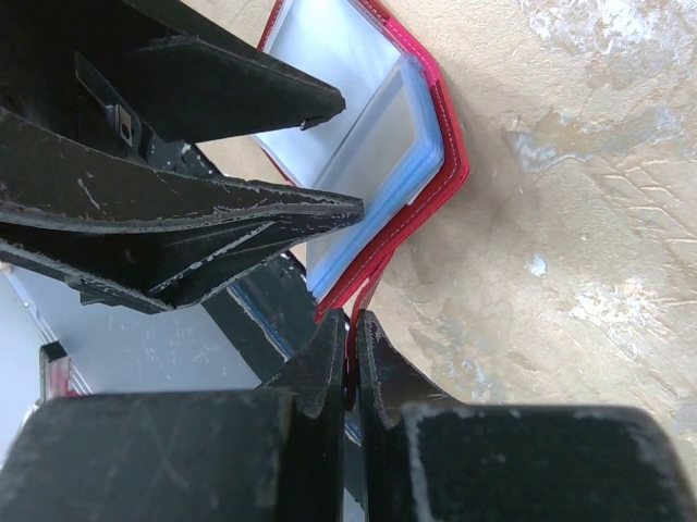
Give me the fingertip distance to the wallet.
0.126 m
